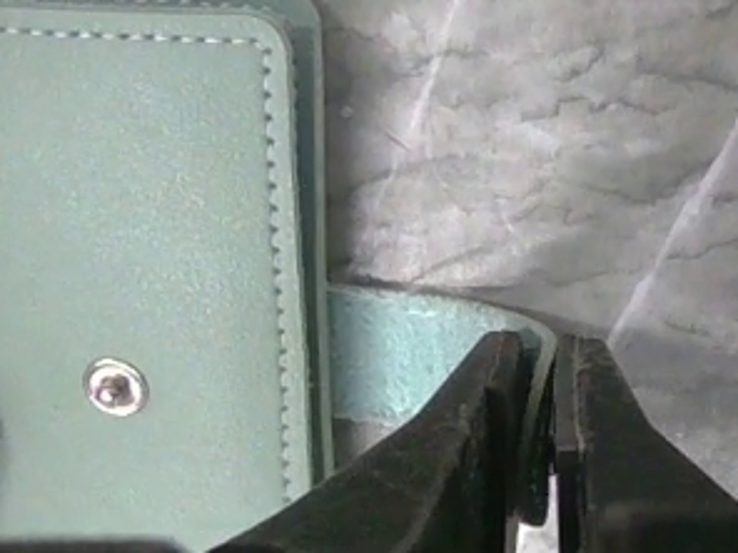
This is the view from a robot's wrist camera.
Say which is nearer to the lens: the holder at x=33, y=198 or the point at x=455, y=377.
The point at x=455, y=377.

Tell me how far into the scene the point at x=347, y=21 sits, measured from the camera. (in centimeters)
14.9 cm.

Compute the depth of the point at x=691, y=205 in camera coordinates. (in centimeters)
14.4 cm.

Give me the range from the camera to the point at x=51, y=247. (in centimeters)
15.3 cm.

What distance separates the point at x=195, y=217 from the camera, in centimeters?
14.6 cm.

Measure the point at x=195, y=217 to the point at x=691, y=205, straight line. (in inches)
2.6 in.

